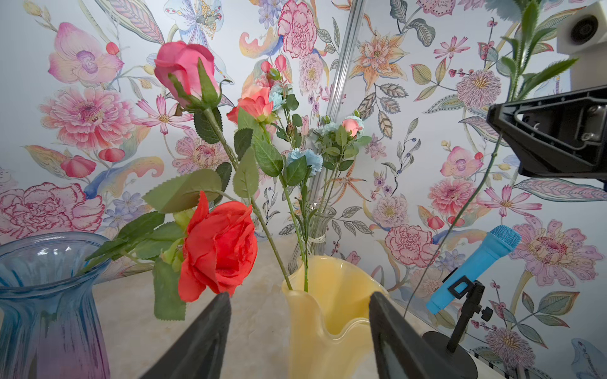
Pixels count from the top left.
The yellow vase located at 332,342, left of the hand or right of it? right
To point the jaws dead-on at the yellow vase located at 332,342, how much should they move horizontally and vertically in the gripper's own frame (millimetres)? right: 32 mm; down: 141 mm
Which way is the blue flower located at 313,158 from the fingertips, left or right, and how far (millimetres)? right: 21 mm
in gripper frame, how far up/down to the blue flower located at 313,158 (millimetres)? down: 38 mm
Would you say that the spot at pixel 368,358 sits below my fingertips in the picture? yes
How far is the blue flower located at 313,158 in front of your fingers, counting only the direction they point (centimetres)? 27.8 cm
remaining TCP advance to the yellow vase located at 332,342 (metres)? 0.061 m
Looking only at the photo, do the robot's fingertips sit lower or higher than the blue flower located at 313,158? lower
